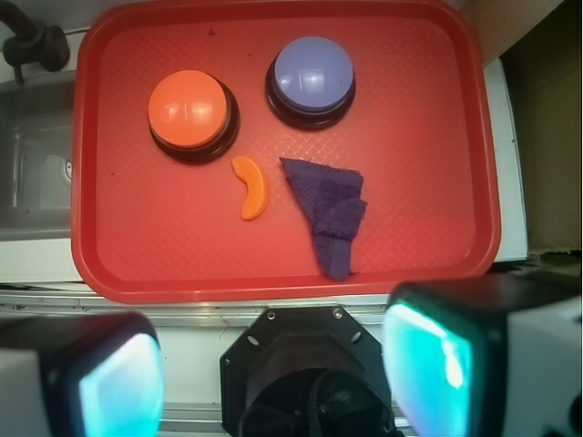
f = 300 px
1. Compare the depth of the spot at pixel (54, 216) and the dark octagonal mount located at (305, 373). Which is farther? Tell me briefly.
It's the spot at pixel (54, 216).
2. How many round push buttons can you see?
I can see two round push buttons.
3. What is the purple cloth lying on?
A red plastic tray.
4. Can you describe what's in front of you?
I'm looking down at a red tray holding an orange button and a purple button, both with dark bases, along with a curved orange piece and a crumpled purple cloth. Part of a grey sink and a dark tap are at the left. Along the bottom are a dark mount and two blurry dark shapes with glowing bluish faces.
5. Depth estimate for the spot at pixel (434, 222), please. Report lengths in centimeters. Tell me briefly.
Maybe 29.0 centimetres.
6. distance the dark octagonal mount located at (305, 373) and the spot at pixel (512, 201)
Report lengths in centimeters. Tell me briefly.
Roughly 28.0 centimetres in a straight line.
7. What depth does the camera see the spot at pixel (576, 254) at? Report lengths in centimeters. Tell me briefly.
The depth is 26.4 centimetres.
